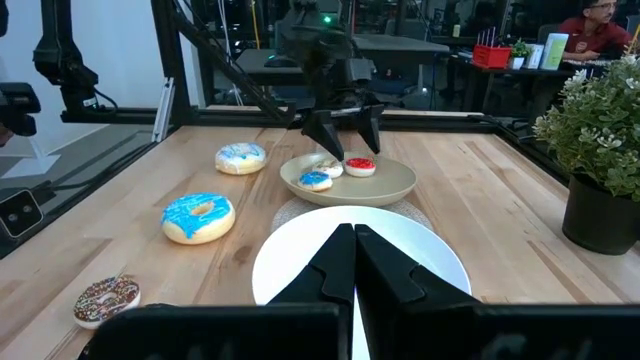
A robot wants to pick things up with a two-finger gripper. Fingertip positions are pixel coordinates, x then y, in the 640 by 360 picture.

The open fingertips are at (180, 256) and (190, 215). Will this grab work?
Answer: No

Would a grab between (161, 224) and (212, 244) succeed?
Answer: Yes

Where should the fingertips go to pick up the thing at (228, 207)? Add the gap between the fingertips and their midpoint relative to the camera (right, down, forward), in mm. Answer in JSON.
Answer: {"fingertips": [[159, 233], [238, 217]], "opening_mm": 90, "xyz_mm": [-150, 52, 390]}

